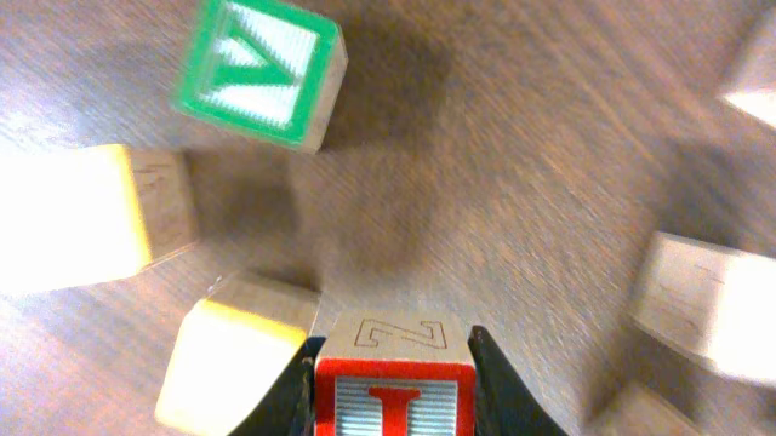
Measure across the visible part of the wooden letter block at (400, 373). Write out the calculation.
True span ≈ 3.0 cm
Edges: (315, 373), (474, 373)
Span in the image = 474 − 315 = 159 px
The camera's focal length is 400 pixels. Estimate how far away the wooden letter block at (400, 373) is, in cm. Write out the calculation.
Depth = focal length × true span / span in the image = 400 × 3.0 / 159 = 7.5 cm
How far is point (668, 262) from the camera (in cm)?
12.4
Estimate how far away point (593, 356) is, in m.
0.14
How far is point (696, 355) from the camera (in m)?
0.11
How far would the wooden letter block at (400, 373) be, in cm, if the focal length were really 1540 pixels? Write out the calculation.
Depth = focal length × true span / span in the image = 1540 × 3.0 / 159 = 29.1 cm
